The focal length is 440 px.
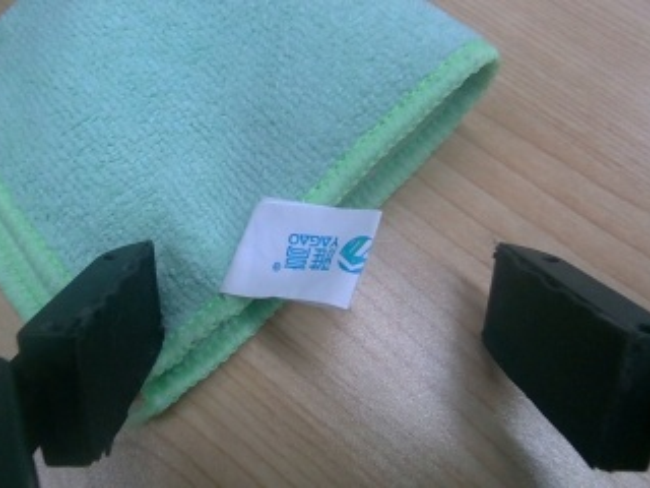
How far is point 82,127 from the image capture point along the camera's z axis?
9.6 centimetres

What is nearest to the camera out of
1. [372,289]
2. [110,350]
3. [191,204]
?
[110,350]

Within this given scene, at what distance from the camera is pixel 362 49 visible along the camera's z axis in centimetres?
9.2

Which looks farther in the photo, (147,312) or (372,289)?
(372,289)

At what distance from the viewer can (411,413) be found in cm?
9.9

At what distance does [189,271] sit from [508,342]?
62 mm

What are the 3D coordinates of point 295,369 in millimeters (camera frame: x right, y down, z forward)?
(-7, 29, 101)

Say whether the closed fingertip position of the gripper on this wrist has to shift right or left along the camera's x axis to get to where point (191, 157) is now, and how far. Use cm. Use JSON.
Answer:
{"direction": "left", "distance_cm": 2.7}

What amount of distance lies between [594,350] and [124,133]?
9.6cm

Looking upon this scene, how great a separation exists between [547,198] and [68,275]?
0.119 meters

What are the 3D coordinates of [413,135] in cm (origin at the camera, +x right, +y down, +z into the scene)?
(2.1, -2.6, 10.6)

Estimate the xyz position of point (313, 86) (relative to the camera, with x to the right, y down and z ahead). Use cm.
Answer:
(-0.2, -3.3, 9.2)

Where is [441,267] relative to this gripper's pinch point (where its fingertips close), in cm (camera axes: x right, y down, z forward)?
(3.0, -0.1, 0.0)

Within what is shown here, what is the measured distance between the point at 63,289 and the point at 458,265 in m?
0.088

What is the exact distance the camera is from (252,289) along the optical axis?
0.087 metres

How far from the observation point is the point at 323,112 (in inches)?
3.91

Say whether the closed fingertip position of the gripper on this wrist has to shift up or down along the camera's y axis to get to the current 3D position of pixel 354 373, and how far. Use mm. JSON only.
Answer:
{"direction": "down", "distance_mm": 23}

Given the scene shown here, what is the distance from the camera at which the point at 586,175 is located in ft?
0.411

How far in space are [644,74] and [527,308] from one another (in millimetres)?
106

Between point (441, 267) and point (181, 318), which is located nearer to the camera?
point (181, 318)

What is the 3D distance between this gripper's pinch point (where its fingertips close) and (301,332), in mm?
17

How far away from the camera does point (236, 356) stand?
0.335 ft

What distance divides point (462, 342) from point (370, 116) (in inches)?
2.20

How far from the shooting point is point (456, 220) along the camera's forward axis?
11.8 cm

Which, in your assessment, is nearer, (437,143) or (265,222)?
(265,222)

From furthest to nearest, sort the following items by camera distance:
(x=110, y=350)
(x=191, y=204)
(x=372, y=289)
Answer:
(x=372, y=289), (x=191, y=204), (x=110, y=350)

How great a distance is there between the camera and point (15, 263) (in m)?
0.092
